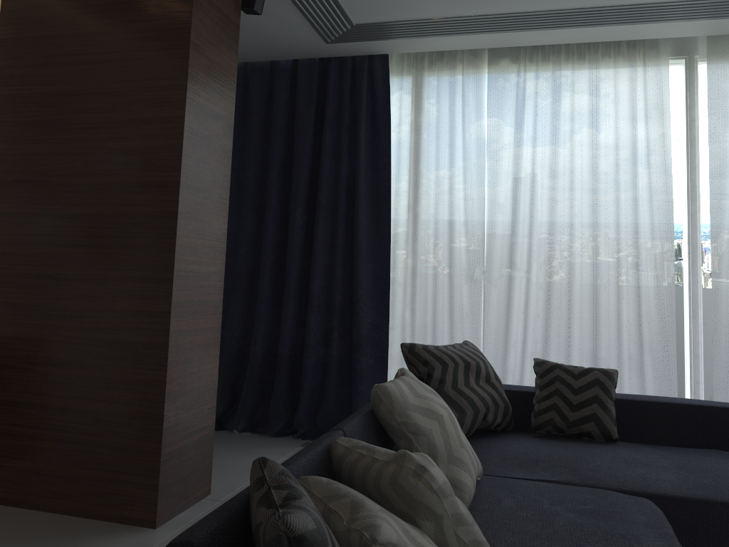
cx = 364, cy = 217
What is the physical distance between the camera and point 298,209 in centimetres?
423

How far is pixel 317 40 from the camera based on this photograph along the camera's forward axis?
4032 millimetres

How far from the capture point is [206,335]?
2.91 metres

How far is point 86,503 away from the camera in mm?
2625

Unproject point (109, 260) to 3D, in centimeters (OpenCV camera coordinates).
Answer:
(-110, 19, 273)

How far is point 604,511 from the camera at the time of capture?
203 cm

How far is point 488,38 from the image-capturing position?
12.7 feet

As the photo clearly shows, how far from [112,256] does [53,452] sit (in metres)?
0.87

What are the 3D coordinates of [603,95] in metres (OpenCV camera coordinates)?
(1.51, -0.77, 3.97)

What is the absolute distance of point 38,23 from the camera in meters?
2.97

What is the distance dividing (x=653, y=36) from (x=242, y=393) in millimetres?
3421

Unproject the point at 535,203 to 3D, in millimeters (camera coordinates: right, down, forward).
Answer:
(1080, -88, 3968)

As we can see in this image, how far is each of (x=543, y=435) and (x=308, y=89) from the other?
2.65m

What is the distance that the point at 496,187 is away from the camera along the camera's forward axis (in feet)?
13.2

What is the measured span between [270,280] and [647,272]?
7.82 feet

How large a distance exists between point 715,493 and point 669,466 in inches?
10.2

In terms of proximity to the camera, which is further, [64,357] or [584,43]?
[584,43]

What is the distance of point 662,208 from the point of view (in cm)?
378

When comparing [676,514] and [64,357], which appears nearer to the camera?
[676,514]

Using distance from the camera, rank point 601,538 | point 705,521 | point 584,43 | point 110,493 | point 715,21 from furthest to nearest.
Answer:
point 584,43, point 715,21, point 110,493, point 705,521, point 601,538

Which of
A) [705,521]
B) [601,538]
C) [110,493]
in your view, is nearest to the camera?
[601,538]

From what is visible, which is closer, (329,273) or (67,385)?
(67,385)

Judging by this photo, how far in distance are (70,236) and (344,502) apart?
208 centimetres
